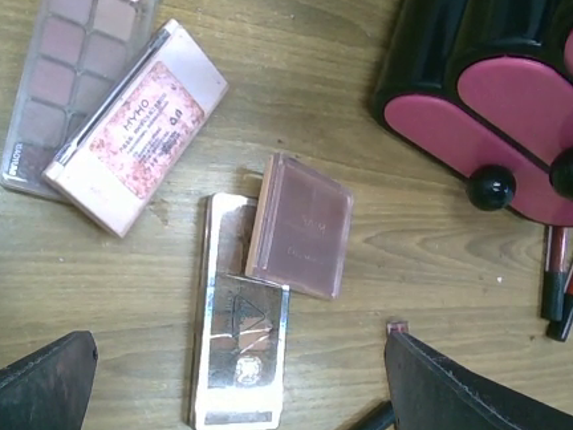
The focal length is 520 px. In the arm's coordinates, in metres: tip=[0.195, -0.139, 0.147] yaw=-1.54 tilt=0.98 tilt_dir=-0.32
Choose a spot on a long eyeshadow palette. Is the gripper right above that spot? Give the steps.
Long eyeshadow palette: pixel (93, 25)
Spot straight below the gripper: (130, 321)
Gap right in the image ≈ -0.021 m
Gap up in the image ≈ 0.146 m
Image right, in the arm's axes = (cos(yaw), sin(yaw)) = (cos(-1.54), sin(-1.54)) = (0.031, -1.000)
Image up, in the arm's axes = (-sin(yaw), cos(yaw)) = (1.000, 0.031)
Move = gap right * image right + gap up * image up = -0.021 * (0.031, -1.000) + 0.146 * (1.000, 0.031) = (0.145, 0.026) m
Goal = tip + move = (0.195, -0.139) + (0.145, 0.026) = (0.340, -0.113) m
Length of the move = sqrt(0.145^2 + 0.026^2) = 0.147 m
Lined up (within 0.02 m)? 0.147 >= 0.02, so no
